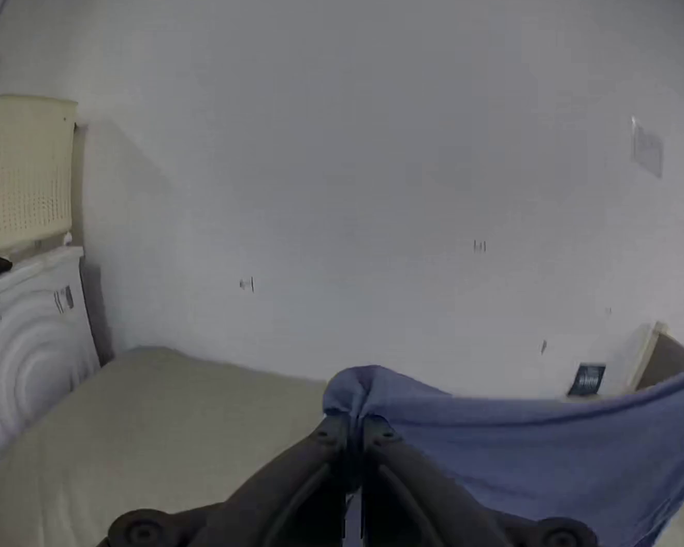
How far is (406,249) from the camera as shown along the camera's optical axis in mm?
778

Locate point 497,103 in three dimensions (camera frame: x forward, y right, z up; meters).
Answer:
(0.658, 0.424, 0.486)

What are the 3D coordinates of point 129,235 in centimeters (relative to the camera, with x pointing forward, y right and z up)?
(81.9, -71.1, 13.9)

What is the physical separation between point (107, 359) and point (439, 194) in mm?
1377

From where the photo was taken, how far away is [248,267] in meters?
0.819

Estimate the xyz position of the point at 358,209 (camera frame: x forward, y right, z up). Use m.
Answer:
(0.762, 0.043, 0.170)

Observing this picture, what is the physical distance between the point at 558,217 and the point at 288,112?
0.831 meters

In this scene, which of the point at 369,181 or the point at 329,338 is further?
the point at 329,338

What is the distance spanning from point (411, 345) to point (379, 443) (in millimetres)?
801

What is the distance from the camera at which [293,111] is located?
70.7 cm

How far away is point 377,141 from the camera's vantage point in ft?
2.345

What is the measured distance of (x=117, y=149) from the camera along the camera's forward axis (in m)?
0.748

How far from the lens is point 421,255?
30.66 inches

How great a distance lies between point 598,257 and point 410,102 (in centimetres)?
78.4

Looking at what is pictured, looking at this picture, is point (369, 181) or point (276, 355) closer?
point (369, 181)

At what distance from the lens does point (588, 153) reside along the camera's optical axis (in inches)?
25.90

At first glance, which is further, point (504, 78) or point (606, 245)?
point (606, 245)

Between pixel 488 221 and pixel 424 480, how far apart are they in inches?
31.73

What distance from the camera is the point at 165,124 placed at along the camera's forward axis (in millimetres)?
726

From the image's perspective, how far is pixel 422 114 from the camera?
687 millimetres

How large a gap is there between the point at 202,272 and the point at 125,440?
1.709ft
